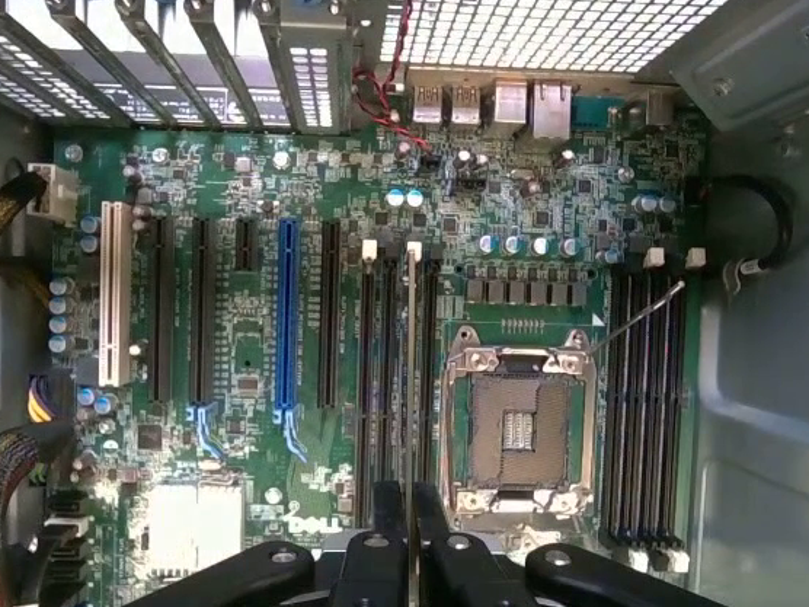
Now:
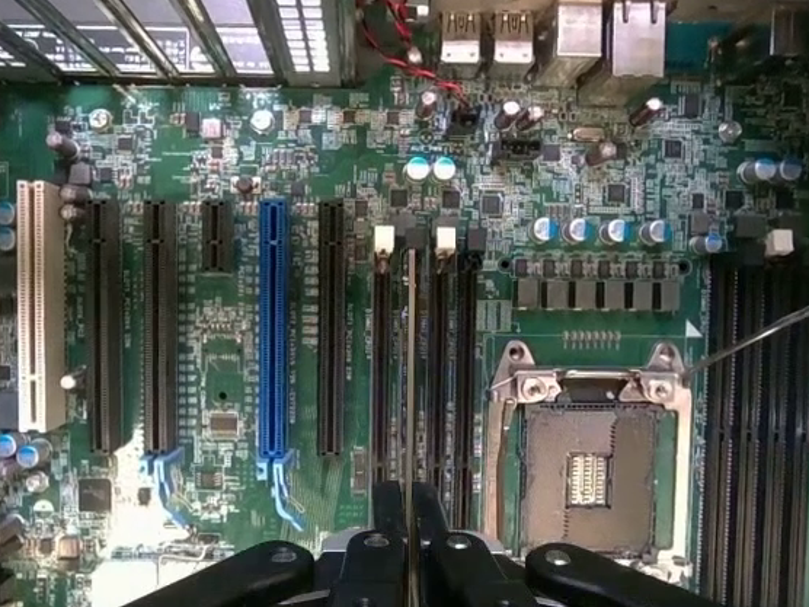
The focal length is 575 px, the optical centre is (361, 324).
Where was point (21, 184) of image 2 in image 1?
[104, 204]
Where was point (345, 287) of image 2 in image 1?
[340, 284]
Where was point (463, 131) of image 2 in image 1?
[429, 171]
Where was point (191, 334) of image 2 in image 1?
[225, 316]
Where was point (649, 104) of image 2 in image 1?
[564, 154]
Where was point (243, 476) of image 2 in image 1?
[262, 424]
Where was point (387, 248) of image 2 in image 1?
[372, 255]
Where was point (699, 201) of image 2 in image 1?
[603, 225]
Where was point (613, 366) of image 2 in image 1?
[538, 345]
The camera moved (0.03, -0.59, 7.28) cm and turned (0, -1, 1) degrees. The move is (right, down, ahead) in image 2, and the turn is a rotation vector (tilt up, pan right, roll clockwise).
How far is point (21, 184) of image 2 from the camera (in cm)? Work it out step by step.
Match in image 1: (104, 204)
Lens distortion: small
With the camera's turn undone = (104, 204) rotated by (0, 1, -1) degrees = (114, 209)
Parallax in x = 114 - 21 = 93 px
Pixels from centre = 114 - 361 = -247 px
Depth = (focal length * move right - pixels from centre * move ahead) / parallax = (575 * 0.03 - (-247) * 7.28) / 93 = (17.25 - (-1798.16)) / 93 = 1815.41 / 93 = 19.5 cm
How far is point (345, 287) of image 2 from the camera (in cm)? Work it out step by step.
Match in image 1: (340, 284)
Lens distortion: small
With the camera's turn undone = (340, 284) rotated by (0, 1, -1) degrees = (349, 284)
Parallax in x = 349 - 345 = 4 px, too small to triangulate
Depth ≈ 20.8 cm
